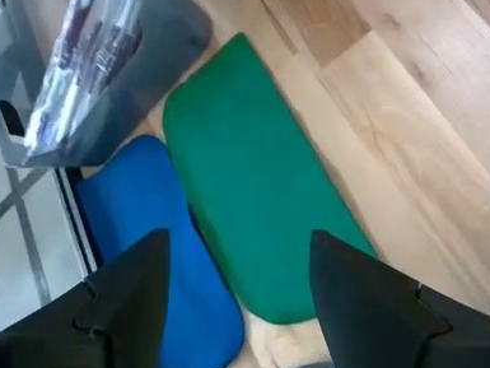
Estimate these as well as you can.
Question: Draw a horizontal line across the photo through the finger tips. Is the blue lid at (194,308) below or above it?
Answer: Below.

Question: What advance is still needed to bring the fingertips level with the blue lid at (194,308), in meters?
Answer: 0.160

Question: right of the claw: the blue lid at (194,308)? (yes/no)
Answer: No.

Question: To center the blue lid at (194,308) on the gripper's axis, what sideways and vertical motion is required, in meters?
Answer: 0.024 to the left, 0.140 down

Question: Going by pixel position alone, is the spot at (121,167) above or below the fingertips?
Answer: Above.

